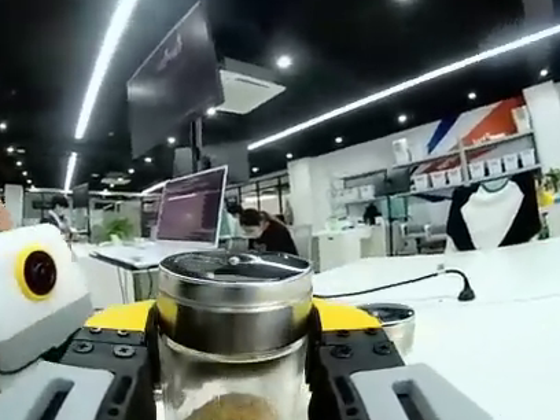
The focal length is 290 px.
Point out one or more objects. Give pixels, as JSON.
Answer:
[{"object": "white table", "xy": [538, 312]}]

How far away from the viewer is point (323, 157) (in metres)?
6.006

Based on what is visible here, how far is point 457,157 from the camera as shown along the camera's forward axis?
4339mm

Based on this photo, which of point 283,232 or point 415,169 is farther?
point 415,169

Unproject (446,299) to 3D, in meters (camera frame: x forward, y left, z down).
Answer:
(0.489, -0.336, 0.186)

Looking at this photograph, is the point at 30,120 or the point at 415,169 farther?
the point at 415,169

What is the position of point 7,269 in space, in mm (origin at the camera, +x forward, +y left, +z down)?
(81, 113, 31)

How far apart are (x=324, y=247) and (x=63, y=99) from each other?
422.5 centimetres

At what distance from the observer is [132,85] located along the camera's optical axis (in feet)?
3.230

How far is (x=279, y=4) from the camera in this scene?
2.307 m

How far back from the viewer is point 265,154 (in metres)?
5.961

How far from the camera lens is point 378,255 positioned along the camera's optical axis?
4.063 meters

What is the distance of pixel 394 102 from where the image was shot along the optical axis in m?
4.729

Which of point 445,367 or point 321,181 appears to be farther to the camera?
point 321,181

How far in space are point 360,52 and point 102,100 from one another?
372.5 cm

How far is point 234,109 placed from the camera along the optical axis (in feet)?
12.194

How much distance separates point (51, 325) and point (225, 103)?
373.4cm

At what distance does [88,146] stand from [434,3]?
6.301m
